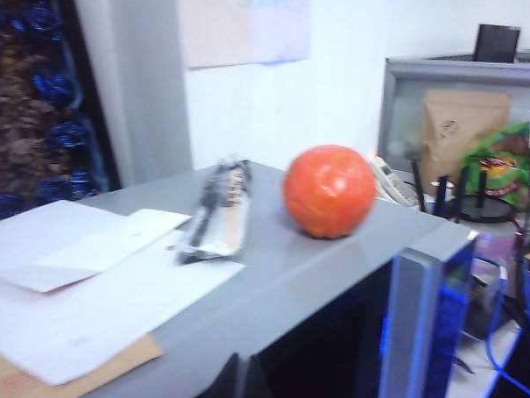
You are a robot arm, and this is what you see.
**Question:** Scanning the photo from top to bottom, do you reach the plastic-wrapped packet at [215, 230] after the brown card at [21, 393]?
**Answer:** No

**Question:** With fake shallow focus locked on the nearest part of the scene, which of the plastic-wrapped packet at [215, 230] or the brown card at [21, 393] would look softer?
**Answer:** The plastic-wrapped packet

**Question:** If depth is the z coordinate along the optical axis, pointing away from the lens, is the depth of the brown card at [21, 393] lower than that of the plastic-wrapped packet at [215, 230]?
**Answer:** Yes

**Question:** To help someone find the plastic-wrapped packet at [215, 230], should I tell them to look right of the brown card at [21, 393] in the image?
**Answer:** Yes

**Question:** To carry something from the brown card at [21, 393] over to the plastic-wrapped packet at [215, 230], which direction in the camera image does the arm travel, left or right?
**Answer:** Right

